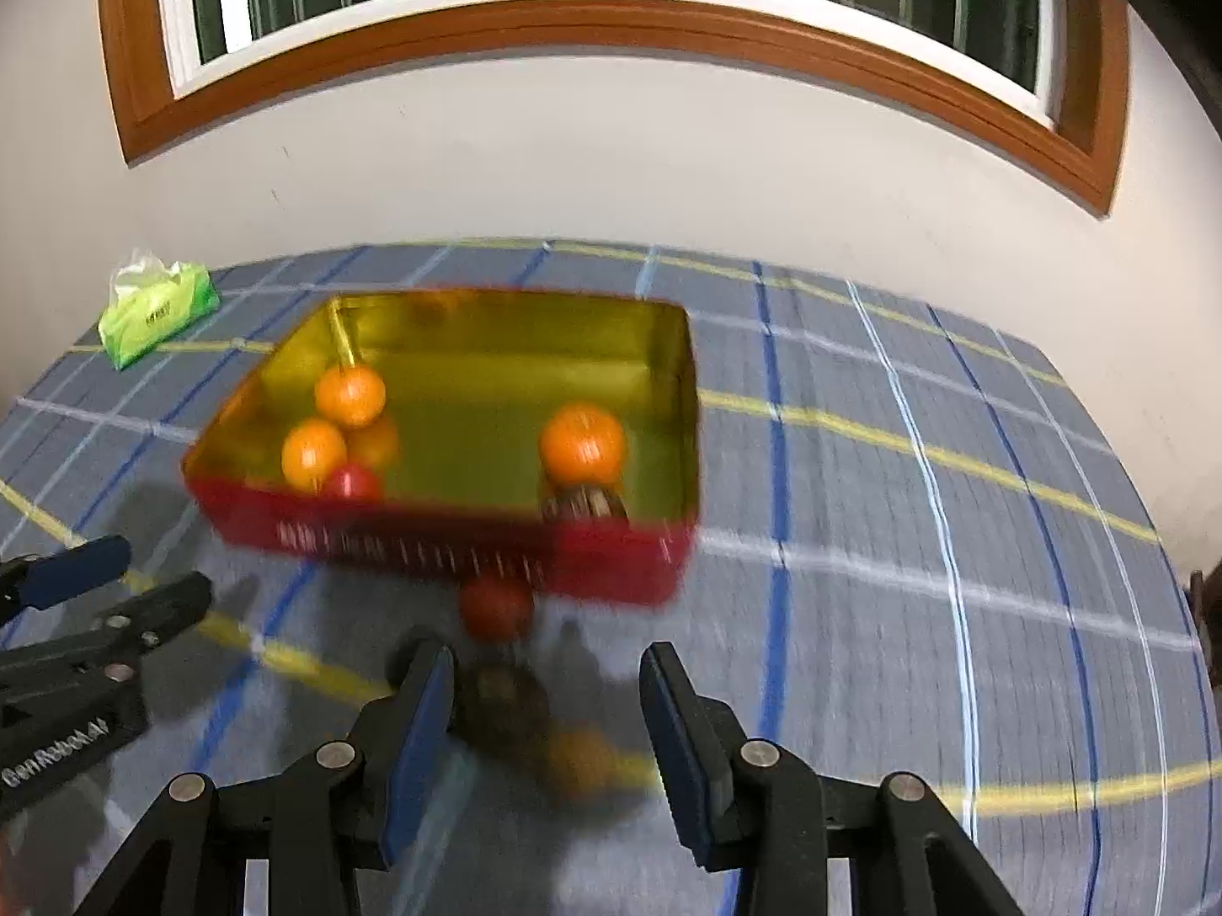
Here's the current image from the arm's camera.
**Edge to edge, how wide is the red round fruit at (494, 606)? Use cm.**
2.8 centimeters

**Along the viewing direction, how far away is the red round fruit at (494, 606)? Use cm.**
18.8 centimeters

